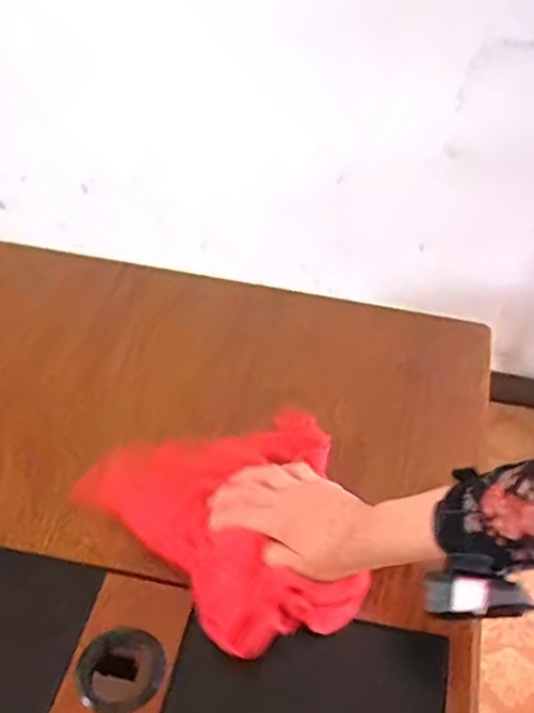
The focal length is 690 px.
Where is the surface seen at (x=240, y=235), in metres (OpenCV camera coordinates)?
(-0.065, -0.309, 1.816)

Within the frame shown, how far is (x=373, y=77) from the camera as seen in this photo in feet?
4.362

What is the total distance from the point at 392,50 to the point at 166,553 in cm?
100.2

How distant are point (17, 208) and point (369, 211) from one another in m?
0.827

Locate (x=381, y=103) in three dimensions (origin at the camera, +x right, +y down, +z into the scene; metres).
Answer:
(0.228, -0.496, 1.398)

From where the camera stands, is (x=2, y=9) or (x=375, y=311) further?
(x=2, y=9)

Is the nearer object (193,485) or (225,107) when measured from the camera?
(193,485)

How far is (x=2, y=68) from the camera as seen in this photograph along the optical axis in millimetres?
1553

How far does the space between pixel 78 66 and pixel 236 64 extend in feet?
1.106

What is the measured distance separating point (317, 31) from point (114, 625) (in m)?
1.081

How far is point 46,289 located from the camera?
80.9 cm

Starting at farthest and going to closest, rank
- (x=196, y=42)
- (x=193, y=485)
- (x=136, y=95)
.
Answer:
(x=136, y=95) → (x=196, y=42) → (x=193, y=485)

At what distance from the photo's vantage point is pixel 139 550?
57.6 cm

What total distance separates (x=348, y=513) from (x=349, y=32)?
98.1 cm

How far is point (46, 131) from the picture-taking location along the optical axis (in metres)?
1.602

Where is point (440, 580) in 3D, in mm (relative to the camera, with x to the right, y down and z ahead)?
(128, 166, 488)

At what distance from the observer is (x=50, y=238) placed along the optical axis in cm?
172.9

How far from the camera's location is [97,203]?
170.3 centimetres

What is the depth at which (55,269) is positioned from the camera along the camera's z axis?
2.763 feet

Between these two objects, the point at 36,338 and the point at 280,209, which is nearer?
the point at 36,338

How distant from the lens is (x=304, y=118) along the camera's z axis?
152.8cm

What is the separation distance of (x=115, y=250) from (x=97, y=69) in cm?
42.8

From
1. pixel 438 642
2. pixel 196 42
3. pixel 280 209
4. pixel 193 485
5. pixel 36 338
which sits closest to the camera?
pixel 438 642
